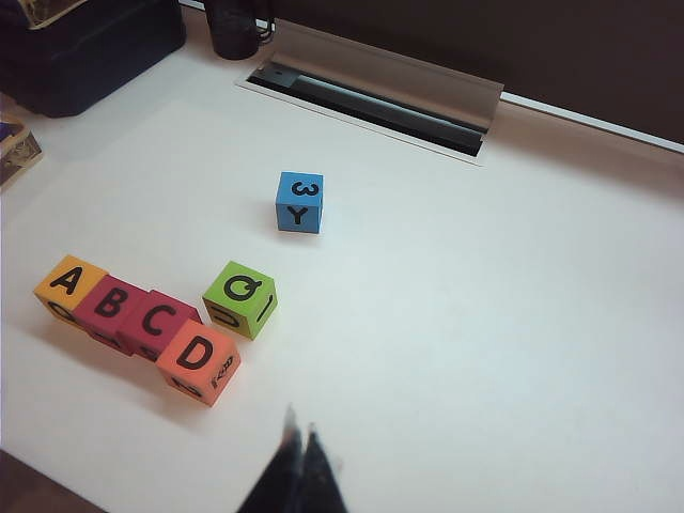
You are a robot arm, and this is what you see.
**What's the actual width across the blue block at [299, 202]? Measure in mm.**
approx. 53 millimeters

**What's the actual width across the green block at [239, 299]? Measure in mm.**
approx. 69 millimeters

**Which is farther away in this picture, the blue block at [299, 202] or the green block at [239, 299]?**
the blue block

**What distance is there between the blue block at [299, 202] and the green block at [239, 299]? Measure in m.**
approx. 0.139 meters

